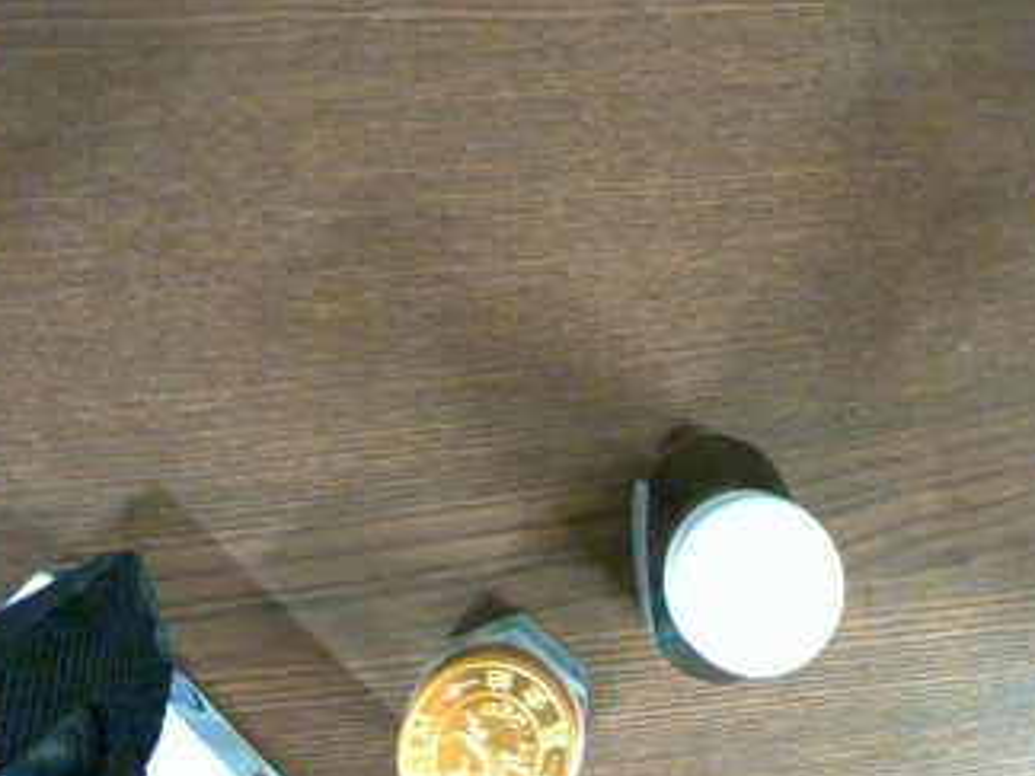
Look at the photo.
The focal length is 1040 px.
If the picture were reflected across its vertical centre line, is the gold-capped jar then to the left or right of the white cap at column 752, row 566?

right

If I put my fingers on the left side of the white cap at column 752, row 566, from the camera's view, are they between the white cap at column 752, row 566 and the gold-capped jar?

yes

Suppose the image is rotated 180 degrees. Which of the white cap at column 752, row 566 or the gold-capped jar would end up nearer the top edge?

the gold-capped jar

